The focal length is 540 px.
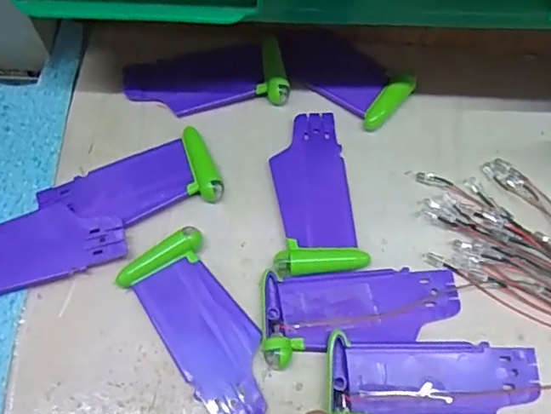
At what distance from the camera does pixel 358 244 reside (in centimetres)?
26.2

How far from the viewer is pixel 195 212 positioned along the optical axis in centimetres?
27.3

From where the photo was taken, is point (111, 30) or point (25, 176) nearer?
point (25, 176)

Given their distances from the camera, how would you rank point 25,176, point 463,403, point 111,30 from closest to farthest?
point 463,403 → point 25,176 → point 111,30

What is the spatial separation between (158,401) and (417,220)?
0.492 ft

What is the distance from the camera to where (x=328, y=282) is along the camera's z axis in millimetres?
252

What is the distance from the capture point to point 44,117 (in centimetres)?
29.6

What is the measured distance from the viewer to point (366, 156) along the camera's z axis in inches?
11.28

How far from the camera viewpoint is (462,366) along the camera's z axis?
0.771 feet

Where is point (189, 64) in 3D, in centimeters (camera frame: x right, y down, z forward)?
(-5.0, -8.3, 31.0)

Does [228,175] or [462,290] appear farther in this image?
[228,175]

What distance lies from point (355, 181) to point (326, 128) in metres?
0.035

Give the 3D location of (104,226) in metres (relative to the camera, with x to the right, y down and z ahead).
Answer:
(-0.084, 0.009, 0.260)

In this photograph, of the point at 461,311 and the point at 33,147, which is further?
the point at 33,147

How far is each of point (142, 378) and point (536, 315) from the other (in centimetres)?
18.1

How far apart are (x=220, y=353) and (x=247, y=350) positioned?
0.040 ft

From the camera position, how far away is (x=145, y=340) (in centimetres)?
24.5

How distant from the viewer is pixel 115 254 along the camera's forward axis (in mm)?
259

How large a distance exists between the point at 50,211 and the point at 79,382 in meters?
0.086

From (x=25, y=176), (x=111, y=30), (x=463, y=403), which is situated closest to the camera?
(x=463, y=403)

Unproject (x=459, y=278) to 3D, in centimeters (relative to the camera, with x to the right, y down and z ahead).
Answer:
(8.6, 3.3, 25.6)

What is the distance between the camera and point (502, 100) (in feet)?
1.000
